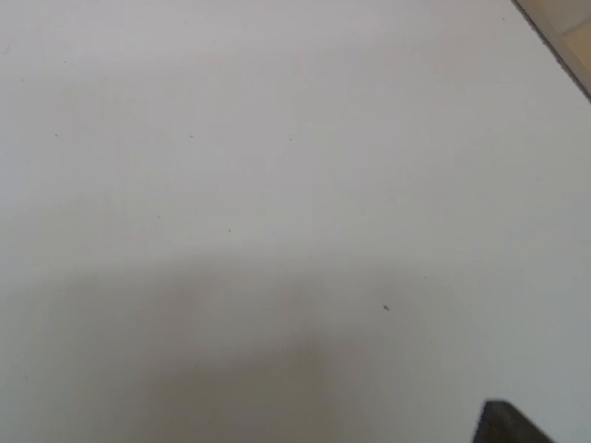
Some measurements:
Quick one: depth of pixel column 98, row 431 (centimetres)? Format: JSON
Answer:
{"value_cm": 15.1}
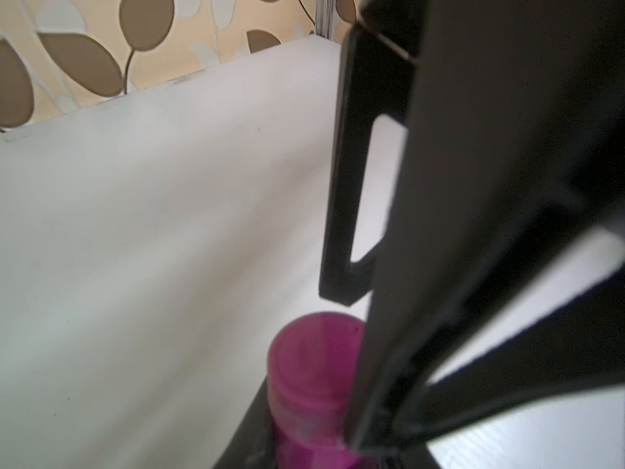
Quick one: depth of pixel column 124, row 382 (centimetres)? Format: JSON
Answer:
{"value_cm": 20.1}
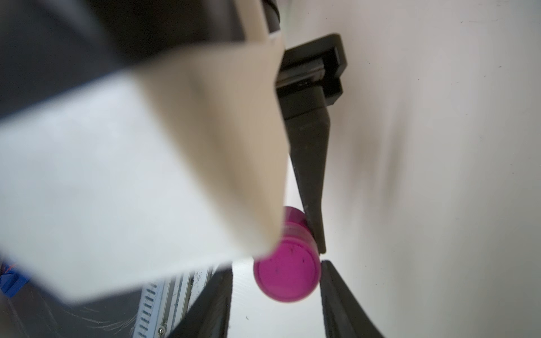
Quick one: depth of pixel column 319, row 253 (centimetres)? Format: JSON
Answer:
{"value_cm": 11.3}
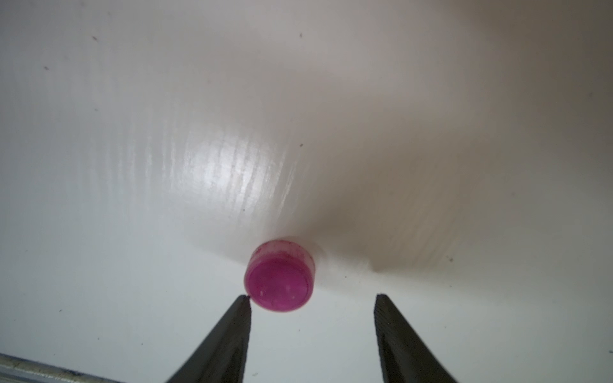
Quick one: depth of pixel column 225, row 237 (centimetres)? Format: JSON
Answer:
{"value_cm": 10.3}
